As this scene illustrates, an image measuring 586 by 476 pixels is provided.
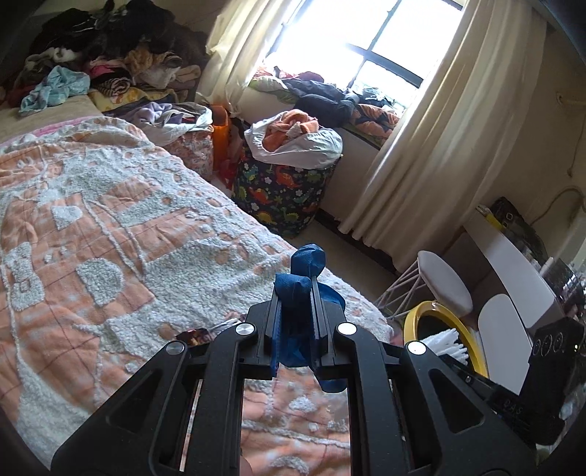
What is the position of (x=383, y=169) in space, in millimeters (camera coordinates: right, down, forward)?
(492, -345, 1117)

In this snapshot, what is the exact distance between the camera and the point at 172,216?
0.898ft

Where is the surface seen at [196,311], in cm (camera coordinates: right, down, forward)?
(-9.3, 7.6, 19.7)

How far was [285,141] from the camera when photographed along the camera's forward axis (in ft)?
3.31

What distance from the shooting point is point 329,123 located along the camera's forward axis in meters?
1.24

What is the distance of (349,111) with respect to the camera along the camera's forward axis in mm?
1192

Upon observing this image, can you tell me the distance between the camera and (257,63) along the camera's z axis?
1226 mm

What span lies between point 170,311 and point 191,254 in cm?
7.8

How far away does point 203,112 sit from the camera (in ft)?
3.71

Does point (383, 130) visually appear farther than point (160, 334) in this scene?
Yes

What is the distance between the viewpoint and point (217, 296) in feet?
0.73

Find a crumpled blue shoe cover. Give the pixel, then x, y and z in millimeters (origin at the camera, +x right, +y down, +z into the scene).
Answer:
[299, 284], at (3, 24, 103)

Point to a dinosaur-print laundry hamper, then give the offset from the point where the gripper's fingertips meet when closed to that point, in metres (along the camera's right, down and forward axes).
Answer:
[282, 194], offset (-0.049, -0.226, 0.973)

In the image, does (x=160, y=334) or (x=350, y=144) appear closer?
(x=160, y=334)

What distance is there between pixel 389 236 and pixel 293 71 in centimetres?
152.8

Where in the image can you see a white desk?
[513,264]

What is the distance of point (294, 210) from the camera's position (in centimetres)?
116.3

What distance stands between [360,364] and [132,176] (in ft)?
1.30

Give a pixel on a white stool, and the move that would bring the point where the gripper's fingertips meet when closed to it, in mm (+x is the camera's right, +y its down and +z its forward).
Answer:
[443, 282], offset (580, 154, 580)

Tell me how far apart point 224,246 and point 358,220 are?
115.0cm

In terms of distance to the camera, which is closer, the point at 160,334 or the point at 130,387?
the point at 130,387
